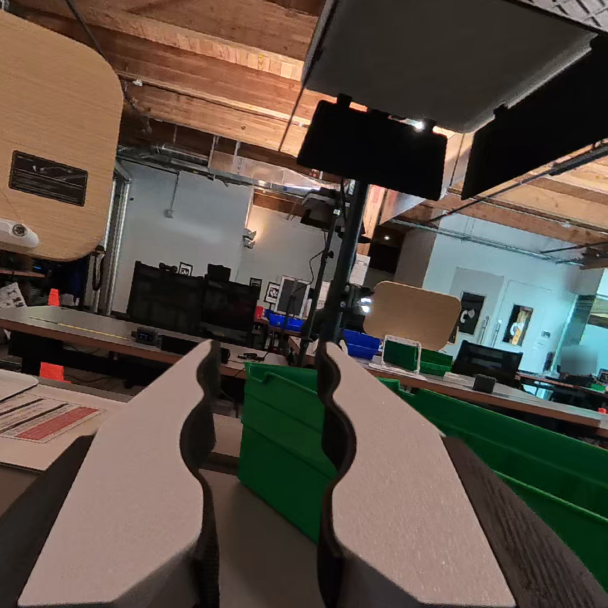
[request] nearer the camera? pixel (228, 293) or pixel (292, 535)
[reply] Looks like pixel (292, 535).
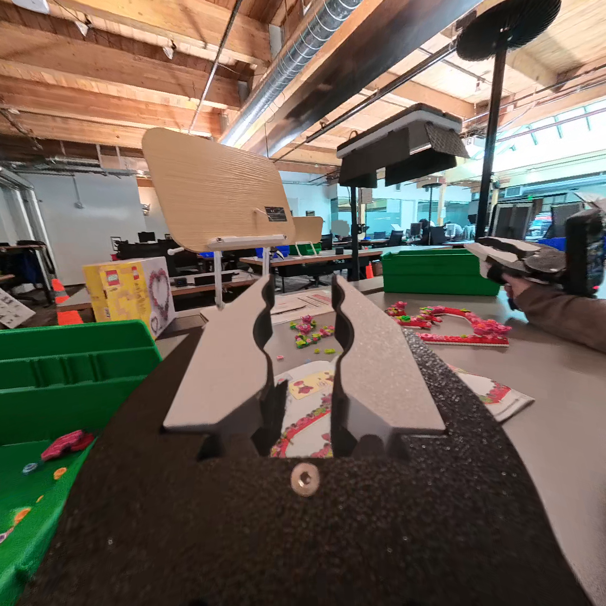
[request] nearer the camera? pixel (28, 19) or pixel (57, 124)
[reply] Looks like pixel (28, 19).
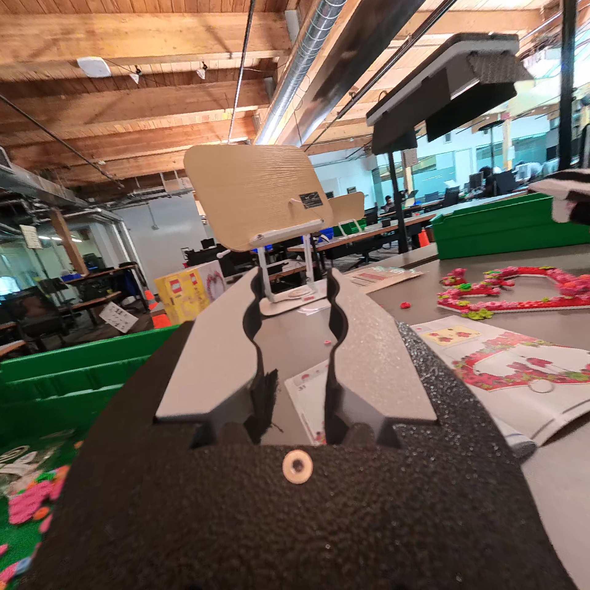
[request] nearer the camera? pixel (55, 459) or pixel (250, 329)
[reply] Looks like pixel (250, 329).
